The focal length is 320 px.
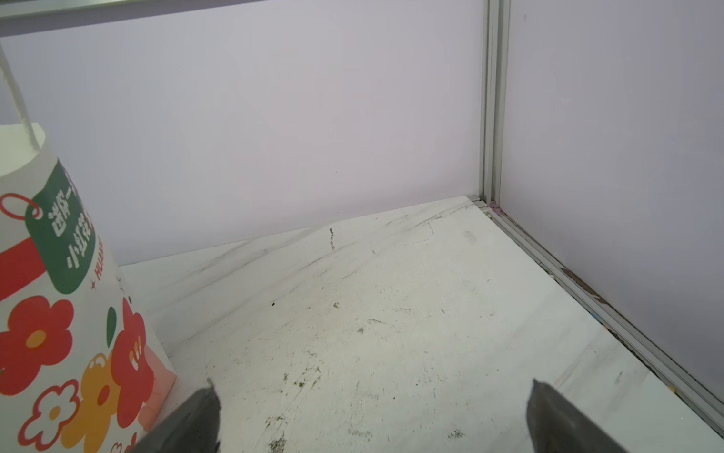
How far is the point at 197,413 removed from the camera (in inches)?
3.40

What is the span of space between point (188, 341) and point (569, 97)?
576mm

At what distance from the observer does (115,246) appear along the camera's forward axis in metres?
0.609

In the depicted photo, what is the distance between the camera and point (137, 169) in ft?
1.828

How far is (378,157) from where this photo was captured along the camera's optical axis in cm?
60.6

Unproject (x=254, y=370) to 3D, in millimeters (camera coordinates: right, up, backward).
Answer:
(-119, -149, -364)

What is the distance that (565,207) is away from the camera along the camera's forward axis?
1.523ft

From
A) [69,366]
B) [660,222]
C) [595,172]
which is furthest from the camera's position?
[595,172]

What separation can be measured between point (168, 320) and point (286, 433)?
25.6 centimetres

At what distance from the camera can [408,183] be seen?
637 mm

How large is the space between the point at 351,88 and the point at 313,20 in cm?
11.1

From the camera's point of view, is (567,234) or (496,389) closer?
(496,389)

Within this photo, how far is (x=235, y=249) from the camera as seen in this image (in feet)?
1.928

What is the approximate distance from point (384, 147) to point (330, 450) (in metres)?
0.456

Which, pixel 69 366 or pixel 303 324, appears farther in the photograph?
pixel 303 324

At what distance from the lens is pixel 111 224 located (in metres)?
0.591

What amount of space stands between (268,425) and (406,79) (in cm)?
50.9

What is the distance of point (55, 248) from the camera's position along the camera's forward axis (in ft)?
0.591

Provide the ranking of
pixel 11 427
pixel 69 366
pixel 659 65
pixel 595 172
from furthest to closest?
pixel 595 172, pixel 659 65, pixel 69 366, pixel 11 427

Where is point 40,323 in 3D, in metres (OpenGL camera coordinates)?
(-0.171, -0.048, -0.176)

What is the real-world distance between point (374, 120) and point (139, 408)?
487mm

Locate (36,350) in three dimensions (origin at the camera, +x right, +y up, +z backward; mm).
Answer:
(-172, -61, -175)

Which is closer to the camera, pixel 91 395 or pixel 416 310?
pixel 91 395
